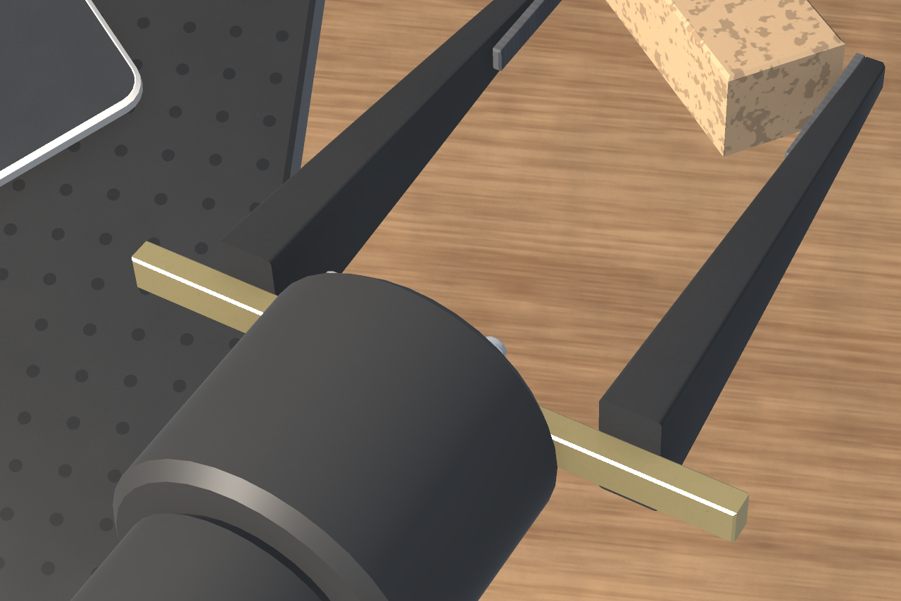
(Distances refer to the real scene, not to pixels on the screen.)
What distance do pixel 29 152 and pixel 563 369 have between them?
100.2 centimetres

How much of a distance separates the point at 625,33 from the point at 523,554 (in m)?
0.439

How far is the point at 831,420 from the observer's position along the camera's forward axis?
69.20 inches

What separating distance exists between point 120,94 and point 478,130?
3.423ft

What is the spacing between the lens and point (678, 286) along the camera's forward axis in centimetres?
179.7

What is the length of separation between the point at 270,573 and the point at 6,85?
46.4cm

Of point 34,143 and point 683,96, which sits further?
point 34,143

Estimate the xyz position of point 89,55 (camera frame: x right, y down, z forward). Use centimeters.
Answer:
(-12.7, -8.6, 81.8)

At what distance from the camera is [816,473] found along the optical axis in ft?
5.721

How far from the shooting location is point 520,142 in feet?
6.039

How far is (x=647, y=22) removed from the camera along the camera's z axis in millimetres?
513

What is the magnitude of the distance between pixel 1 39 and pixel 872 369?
1075mm

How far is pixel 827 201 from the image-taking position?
1.820 meters

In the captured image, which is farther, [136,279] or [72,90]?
[72,90]

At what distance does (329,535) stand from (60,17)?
47.6 centimetres

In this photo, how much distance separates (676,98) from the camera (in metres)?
1.852

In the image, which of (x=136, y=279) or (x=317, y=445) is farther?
(x=136, y=279)

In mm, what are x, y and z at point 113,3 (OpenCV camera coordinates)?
(-121, -107, 834)

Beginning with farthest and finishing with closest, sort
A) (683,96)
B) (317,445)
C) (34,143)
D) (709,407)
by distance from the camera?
(34,143) → (683,96) → (709,407) → (317,445)

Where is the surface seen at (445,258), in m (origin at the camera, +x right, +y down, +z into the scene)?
(-0.004, -0.033, 1.808)

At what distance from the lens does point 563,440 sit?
425mm

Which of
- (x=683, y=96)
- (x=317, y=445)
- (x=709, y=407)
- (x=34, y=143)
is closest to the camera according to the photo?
(x=317, y=445)

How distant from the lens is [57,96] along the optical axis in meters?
0.813
